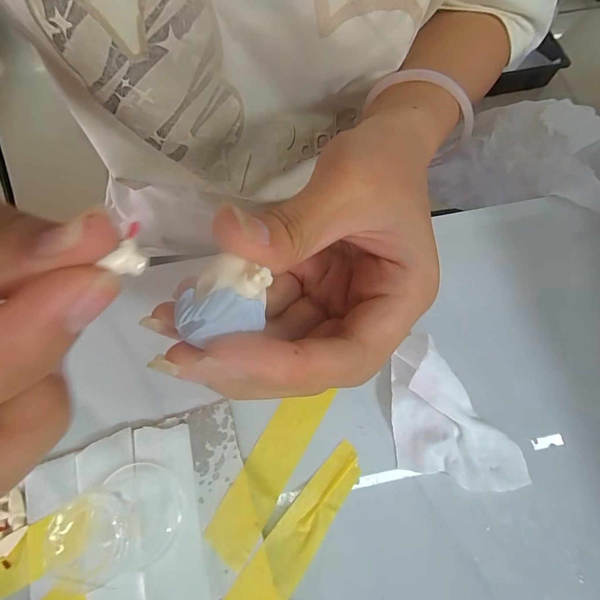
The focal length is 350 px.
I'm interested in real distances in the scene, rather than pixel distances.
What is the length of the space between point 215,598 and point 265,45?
0.830 feet

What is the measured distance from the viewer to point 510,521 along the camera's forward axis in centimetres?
14.4

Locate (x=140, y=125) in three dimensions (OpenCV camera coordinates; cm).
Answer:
(-9.6, -10.5, 21.0)

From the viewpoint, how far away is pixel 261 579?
0.439 ft

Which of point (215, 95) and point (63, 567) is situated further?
point (215, 95)

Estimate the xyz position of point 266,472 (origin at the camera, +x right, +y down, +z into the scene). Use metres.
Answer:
(-0.014, 0.074, 0.150)

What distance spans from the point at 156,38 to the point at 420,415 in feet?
0.709

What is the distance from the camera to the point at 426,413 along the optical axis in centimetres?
14.9

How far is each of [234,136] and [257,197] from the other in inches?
2.08

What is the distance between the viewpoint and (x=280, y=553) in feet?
0.454

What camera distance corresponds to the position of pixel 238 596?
13.3 cm

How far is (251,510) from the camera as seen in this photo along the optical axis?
0.142 m

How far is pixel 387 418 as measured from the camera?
0.156 m

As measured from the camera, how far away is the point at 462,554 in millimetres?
141

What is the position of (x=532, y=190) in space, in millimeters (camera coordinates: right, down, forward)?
(134, -63, 201)

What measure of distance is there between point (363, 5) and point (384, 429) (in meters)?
0.204

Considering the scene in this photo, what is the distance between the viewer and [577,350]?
16.3 cm

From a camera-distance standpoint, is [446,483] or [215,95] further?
[215,95]

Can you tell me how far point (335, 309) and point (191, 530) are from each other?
0.105 m

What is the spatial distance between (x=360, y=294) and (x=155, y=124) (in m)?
0.175

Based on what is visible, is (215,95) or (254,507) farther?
(215,95)
